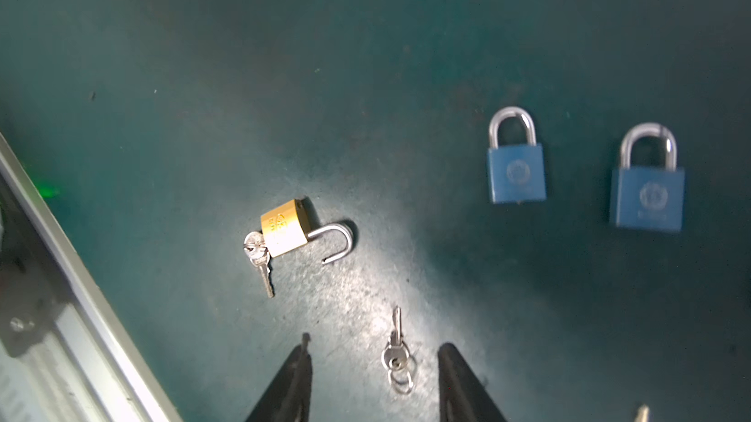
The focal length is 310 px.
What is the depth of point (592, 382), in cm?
14.3
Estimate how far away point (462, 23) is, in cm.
16.1
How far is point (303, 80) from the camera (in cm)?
18.4
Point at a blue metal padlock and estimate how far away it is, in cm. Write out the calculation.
Pixel: (645, 188)
Endpoints: (645, 229), (652, 123)
Size in the image = √((652 - 645)² + (229 - 123)²) = 106 px
Actual size ≈ 4.4 cm
Distance = focal length × actual size / size in the image = 310 × 4.4 / 106 = 12.9 cm
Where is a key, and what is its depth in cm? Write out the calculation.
Pixel: (256, 252)
Endpoints: (249, 233), (273, 295)
Size in the image = √((273 - 249)² + (295 - 233)²) = 66 px
Actual size ≈ 3.9 cm
Distance = focal length × actual size / size in the image = 310 × 3.9 / 66 = 18.3 cm
